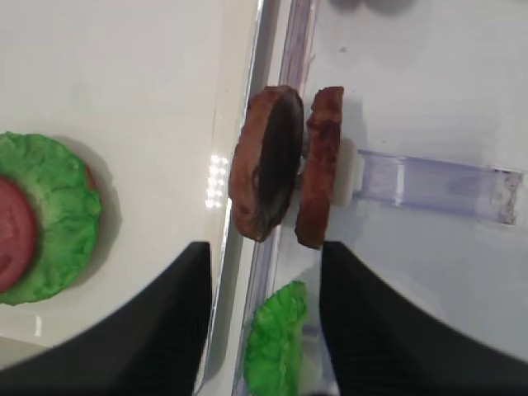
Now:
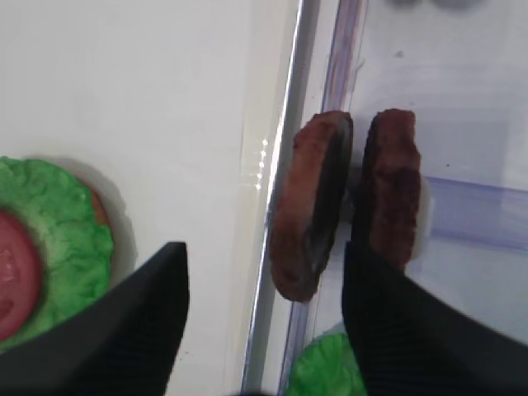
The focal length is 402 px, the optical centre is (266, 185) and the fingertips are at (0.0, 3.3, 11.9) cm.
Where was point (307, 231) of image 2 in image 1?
[255, 170]
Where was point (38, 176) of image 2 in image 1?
[37, 149]
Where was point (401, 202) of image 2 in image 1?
[325, 144]
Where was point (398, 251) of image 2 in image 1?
[323, 182]
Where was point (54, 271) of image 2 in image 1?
[48, 231]
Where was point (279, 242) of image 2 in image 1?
[235, 180]
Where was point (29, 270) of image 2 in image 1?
[26, 229]
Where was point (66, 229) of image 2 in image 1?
[60, 195]
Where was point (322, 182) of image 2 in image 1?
[269, 134]
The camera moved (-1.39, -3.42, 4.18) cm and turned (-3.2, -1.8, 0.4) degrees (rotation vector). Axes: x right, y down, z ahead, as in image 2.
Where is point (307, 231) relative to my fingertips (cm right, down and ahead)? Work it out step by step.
Same point in image 1: (255, 170)
Lens distortion: small
With the camera's turn undone = (255, 170) rotated by (3.2, 1.8, -0.4) degrees = (267, 147)
Parallax in y = 147 - 231 = -84 px
Pixels from centre = 147 - 185 = -38 px
Depth = (focal length * move down - pixels from centre * move ahead) / parallax = (402 * (-3.42) - (-38) * 4.18) / (-84) = (-1374.84 - (-158.84)) / (-84) = -1216 / (-84) = 14.5 cm
Right of the camera = (x - centre x) * depth / focal length = (307 - 266) * 14.5 / 402 = 1.5 cm
Down from the camera = (y - centre y) * depth / focal length = (231 - 185) * 14.5 / 402 = 1.7 cm
Offset = (right, down, depth) - fingertips = (1.5, 1.7, 14.5) - (0.0, 3.3, 11.9) = (1.5, -1.6, 2.6) cm
If I closed now, would that point be between the fingertips? no
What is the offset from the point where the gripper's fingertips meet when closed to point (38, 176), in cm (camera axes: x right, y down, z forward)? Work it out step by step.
Same point in image 1: (37, 149)
Lens distortion: small
With the camera's turn undone = (37, 149) rotated by (3.2, 1.8, -0.4) degrees = (52, 129)
Parallax in y = 129 - 176 = -47 px
Pixels from centre = 129 - 185 = -56 px
Depth = (focal length * move down - pixels from centre * move ahead) / parallax = (402 * (-3.42) - (-56) * 4.18) / (-47) = (-1374.84 - (-234.08)) / (-47) = -1140.76 / (-47) = 24.3 cm
Right of the camera ≈ -13.6 cm
Down from the camera ≈ -0.5 cm
Offset = (right, down, depth) - fingertips = (-13.6, -0.5, 24.3) - (0.0, 3.3, 11.9) = (-13.6, -3.8, 12.4) cm
If I closed now, would that point be between the fingertips? no
